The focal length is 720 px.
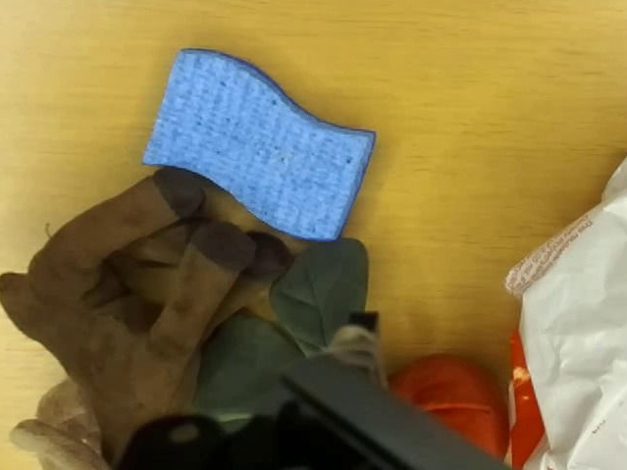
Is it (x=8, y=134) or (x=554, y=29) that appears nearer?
(x=554, y=29)

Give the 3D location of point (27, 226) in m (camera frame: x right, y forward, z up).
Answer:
(-0.156, 0.437, 0.005)

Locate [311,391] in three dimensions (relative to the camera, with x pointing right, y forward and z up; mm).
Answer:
(0, 115, -25)

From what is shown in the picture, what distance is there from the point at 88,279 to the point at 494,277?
0.215 m

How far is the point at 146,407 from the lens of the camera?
393 mm

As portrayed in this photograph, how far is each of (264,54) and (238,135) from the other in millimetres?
49

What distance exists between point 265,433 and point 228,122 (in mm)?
289

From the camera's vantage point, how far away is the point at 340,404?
111 mm

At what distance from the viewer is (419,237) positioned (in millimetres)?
408

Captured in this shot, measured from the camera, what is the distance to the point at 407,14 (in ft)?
1.259

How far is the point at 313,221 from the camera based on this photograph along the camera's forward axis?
38.7cm

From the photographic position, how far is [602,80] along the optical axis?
376mm

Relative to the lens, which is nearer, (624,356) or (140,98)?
(624,356)

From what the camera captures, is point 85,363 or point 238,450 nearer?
point 238,450

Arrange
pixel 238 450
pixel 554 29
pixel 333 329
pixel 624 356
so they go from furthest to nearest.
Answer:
pixel 333 329 > pixel 554 29 > pixel 624 356 > pixel 238 450

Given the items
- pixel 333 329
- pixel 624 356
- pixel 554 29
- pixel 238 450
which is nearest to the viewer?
pixel 238 450

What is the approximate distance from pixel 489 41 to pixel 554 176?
0.083 m

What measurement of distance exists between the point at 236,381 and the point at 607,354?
0.206 meters

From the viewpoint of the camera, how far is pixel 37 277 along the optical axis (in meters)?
0.389

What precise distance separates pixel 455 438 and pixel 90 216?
1.051ft

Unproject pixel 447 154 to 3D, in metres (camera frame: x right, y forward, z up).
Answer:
(0.075, 0.396, 0.045)

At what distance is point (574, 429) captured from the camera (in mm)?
300

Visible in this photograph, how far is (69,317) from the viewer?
38.8 cm
